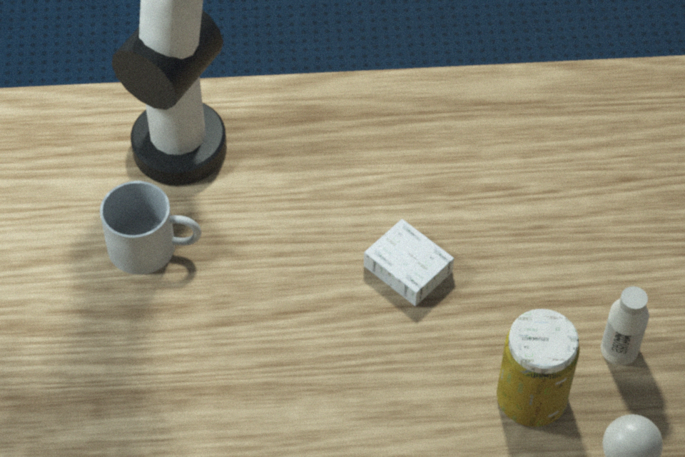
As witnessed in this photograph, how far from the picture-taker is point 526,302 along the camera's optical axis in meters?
1.939

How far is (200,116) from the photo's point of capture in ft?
6.549

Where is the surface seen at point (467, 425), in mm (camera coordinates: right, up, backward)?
(144, -227, -1842)

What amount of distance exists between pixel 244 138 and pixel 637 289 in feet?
1.860

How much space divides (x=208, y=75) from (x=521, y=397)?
1.354m

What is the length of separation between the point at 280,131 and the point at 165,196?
0.743ft

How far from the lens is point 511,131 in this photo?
2.091m

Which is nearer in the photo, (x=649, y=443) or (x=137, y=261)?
(x=649, y=443)

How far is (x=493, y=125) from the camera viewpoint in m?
2.096

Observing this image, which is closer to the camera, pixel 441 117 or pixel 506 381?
pixel 506 381

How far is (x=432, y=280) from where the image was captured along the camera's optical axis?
1.926 metres

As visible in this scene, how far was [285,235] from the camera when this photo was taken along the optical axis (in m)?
1.993

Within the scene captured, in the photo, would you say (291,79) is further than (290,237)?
Yes

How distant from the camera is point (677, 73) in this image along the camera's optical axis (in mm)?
2150

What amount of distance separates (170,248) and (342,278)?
214 mm

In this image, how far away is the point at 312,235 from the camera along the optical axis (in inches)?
78.49

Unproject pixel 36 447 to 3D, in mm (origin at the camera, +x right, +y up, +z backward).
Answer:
(-350, -250, -1822)
